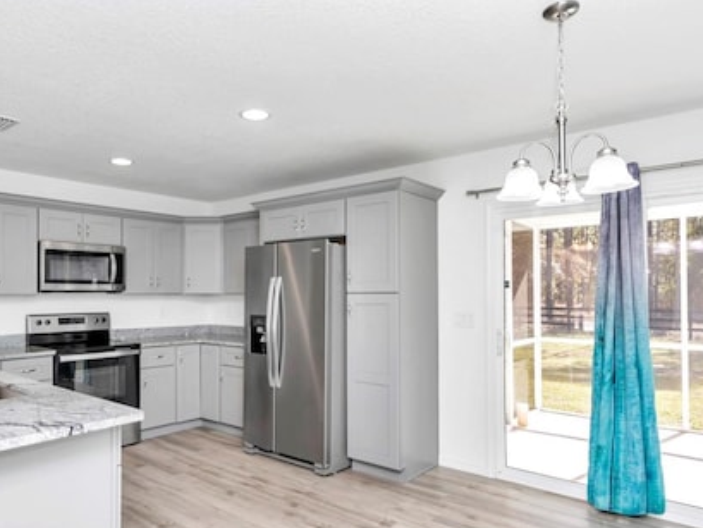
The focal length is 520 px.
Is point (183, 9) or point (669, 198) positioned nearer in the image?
point (183, 9)

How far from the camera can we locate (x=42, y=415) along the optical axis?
1.89m

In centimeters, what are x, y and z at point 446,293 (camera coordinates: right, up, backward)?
(76, -25, -442)

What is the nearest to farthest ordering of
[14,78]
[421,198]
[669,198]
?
[14,78] → [669,198] → [421,198]

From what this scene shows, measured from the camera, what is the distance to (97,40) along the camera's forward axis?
2.22 m

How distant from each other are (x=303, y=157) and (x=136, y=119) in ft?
4.70

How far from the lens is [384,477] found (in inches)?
157

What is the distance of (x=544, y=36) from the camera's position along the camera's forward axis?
2.41 meters

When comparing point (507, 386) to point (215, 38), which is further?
point (507, 386)

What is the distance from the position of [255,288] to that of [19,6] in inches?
117

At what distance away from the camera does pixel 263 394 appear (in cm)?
447

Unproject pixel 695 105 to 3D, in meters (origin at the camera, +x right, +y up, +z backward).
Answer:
(2.03, 0.94, -3.40)

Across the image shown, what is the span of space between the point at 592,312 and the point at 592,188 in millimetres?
2107

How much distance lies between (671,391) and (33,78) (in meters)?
4.25

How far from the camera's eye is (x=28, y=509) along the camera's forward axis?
1.79m

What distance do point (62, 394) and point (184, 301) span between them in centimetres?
362

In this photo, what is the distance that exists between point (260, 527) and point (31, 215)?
327 cm

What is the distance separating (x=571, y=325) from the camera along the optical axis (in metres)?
4.00

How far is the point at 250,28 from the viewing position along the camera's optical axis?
2195 mm

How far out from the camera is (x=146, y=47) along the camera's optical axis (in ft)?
7.57

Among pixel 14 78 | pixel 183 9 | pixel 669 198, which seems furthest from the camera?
pixel 669 198

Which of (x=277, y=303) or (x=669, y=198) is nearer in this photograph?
(x=669, y=198)

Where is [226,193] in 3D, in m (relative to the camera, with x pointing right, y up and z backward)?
(-1.41, 0.78, -5.69)
